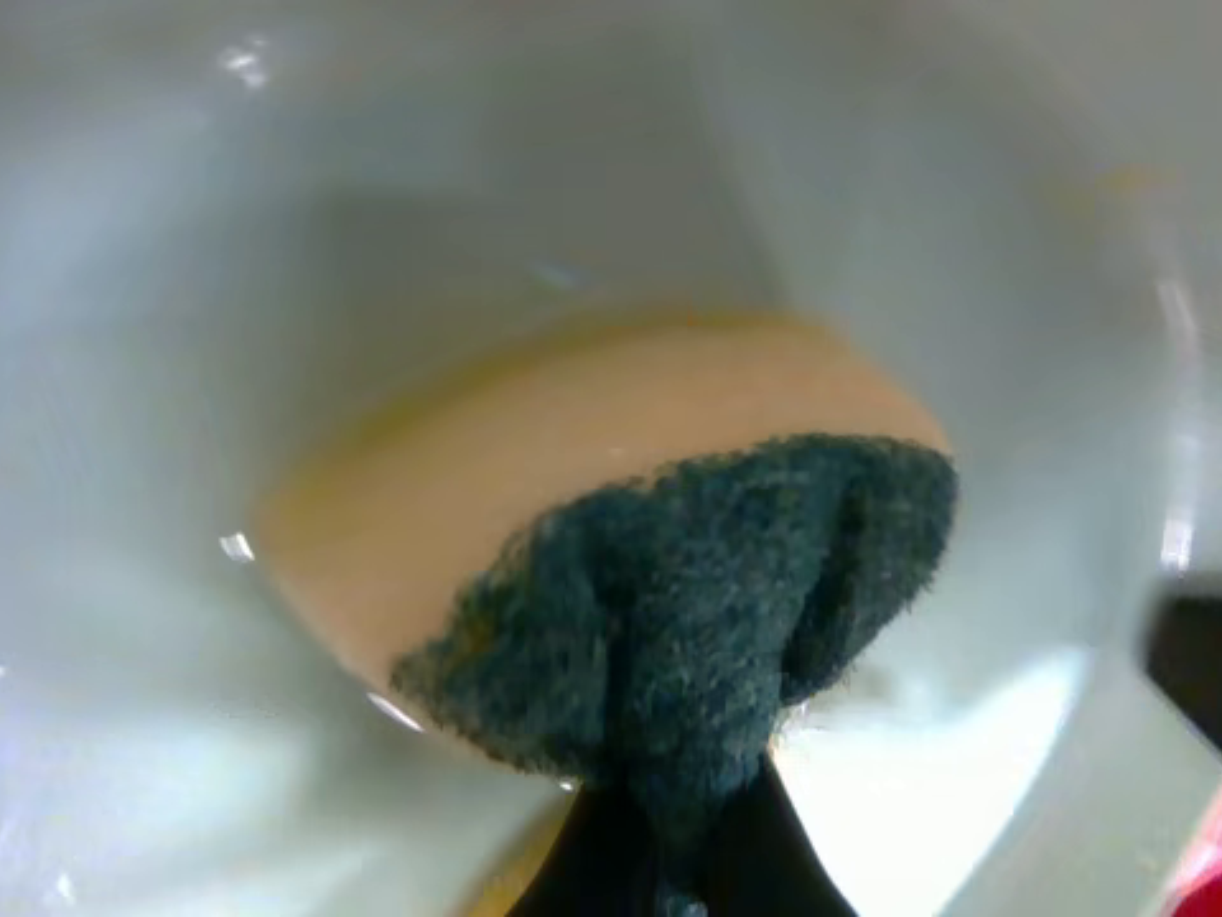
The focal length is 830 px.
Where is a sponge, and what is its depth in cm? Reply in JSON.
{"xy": [604, 551], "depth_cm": 7.7}
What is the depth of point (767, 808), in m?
0.071
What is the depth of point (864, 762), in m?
0.123
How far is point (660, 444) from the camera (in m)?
0.080
